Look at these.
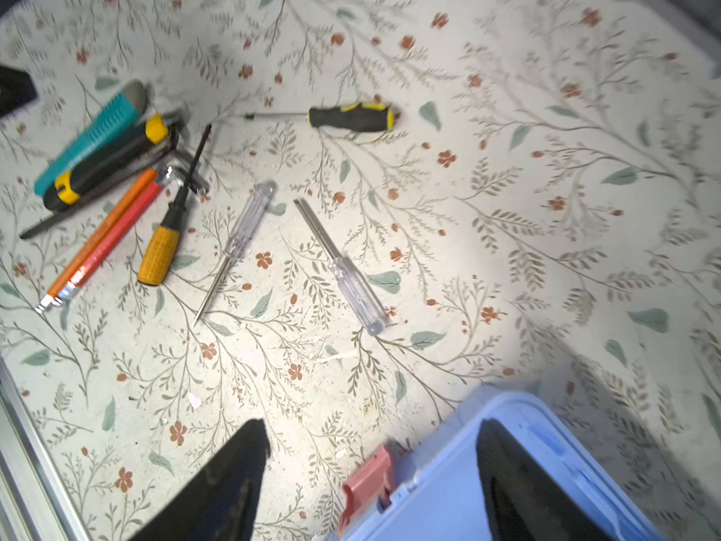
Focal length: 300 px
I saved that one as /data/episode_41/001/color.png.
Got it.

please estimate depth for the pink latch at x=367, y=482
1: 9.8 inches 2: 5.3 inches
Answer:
1
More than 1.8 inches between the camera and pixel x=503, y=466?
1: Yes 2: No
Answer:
1
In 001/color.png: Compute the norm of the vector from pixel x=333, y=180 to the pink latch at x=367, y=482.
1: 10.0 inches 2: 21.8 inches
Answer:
1
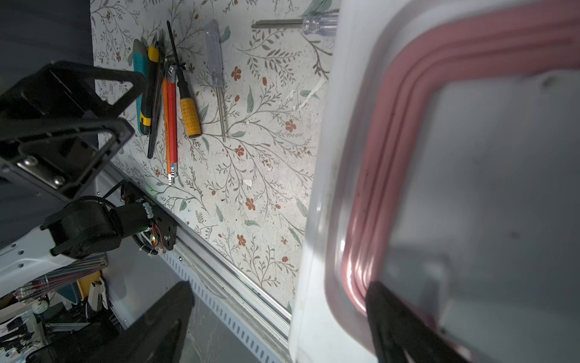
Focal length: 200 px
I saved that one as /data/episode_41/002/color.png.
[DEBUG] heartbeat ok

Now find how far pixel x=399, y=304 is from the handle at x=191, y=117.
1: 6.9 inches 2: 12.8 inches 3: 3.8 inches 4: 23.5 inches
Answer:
2
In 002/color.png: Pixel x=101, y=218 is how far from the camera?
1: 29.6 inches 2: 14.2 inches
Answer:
2
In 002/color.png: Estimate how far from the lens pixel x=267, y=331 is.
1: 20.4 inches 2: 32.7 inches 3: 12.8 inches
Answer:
3
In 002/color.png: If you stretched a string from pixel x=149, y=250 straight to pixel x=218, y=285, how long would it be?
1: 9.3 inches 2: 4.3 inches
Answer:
1
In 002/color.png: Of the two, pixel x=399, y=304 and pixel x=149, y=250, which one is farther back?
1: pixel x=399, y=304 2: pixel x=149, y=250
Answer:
2
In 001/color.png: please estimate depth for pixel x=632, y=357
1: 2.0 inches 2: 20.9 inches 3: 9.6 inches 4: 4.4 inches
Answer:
3
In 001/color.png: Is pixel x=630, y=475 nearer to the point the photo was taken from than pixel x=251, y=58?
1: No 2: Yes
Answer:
2
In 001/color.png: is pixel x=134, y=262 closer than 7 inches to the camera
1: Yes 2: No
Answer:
2
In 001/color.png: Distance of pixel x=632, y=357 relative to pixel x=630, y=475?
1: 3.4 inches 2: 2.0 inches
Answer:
1
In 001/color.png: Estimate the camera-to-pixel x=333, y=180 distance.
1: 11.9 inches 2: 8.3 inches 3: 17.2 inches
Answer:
1
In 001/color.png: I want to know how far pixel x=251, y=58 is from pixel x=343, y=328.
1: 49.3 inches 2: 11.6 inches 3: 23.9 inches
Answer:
2
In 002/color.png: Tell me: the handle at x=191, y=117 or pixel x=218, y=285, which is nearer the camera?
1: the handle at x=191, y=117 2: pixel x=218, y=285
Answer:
1
